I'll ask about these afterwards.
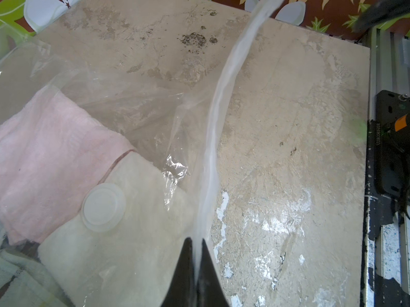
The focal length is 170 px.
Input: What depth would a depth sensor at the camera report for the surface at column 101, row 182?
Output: roughly 21.2cm
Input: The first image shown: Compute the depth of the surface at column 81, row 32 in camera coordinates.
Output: roughly 38.1cm
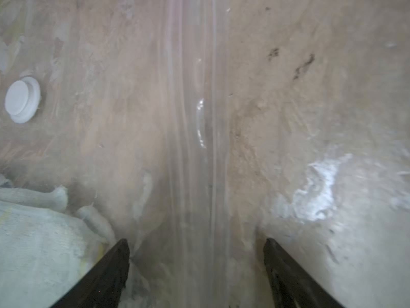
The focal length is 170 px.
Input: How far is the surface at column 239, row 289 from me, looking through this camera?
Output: roughly 10.9cm
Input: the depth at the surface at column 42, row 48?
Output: roughly 21.7cm
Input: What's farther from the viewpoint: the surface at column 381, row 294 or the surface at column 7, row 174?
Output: the surface at column 7, row 174
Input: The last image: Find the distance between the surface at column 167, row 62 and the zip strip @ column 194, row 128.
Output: roughly 6.3cm
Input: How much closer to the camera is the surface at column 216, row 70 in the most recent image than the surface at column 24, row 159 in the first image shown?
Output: 9.2cm
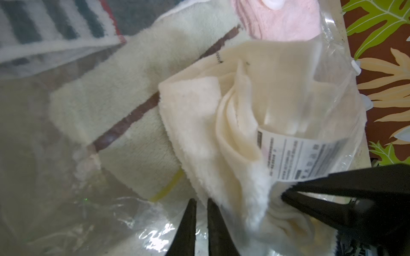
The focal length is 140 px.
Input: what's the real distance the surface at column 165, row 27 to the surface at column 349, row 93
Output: roughly 51.8cm
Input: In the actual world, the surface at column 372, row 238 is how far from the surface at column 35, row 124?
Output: roughly 22.6cm
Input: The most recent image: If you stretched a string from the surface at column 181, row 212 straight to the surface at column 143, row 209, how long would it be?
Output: roughly 3.4cm
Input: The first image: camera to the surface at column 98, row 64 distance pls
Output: roughly 34.2cm
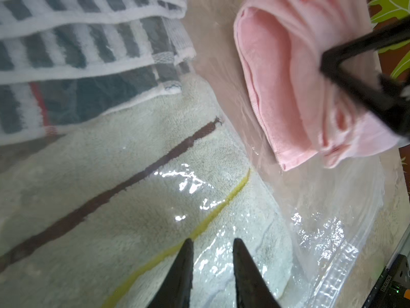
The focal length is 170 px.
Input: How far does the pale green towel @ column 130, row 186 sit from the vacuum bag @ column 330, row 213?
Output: roughly 28.4cm
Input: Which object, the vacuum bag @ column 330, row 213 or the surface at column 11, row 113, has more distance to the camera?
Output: the vacuum bag @ column 330, row 213
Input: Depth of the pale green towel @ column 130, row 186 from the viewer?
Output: roughly 11.5cm
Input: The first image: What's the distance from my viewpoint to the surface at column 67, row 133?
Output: roughly 23.9cm
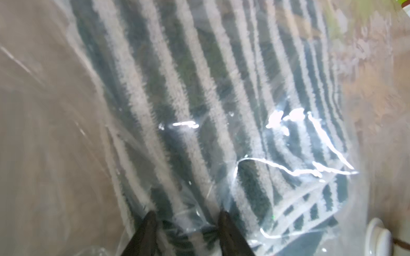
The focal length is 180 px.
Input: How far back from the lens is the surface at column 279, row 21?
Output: roughly 10.4cm
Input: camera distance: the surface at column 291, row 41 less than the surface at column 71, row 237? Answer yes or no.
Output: no
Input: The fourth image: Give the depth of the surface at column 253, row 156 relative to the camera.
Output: roughly 19.1cm
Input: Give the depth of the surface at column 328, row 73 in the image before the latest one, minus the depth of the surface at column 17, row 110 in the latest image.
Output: 5.8cm
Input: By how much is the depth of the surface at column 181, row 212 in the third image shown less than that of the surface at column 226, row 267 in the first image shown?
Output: 9.0cm
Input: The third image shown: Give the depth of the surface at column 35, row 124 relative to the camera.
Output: roughly 8.5cm
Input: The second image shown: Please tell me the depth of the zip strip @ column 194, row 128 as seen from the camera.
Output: roughly 13.2cm
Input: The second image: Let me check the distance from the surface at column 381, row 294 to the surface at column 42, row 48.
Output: roughly 38.2cm
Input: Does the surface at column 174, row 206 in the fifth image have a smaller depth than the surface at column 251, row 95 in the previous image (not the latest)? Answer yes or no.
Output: yes
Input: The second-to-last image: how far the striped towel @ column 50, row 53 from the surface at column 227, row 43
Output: roughly 15.4cm
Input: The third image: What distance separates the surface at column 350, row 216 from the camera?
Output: roughly 10.1cm
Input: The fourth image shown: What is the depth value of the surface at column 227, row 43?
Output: roughly 18.6cm
